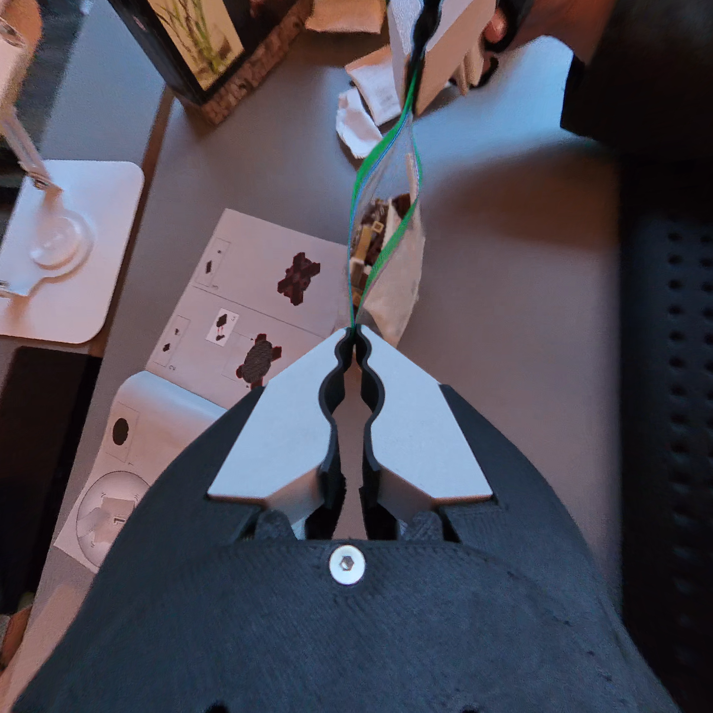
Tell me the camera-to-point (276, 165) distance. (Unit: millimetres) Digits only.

337

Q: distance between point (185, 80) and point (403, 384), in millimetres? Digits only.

410

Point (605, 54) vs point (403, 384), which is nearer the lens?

point (403, 384)

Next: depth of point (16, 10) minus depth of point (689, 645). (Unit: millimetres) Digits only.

30

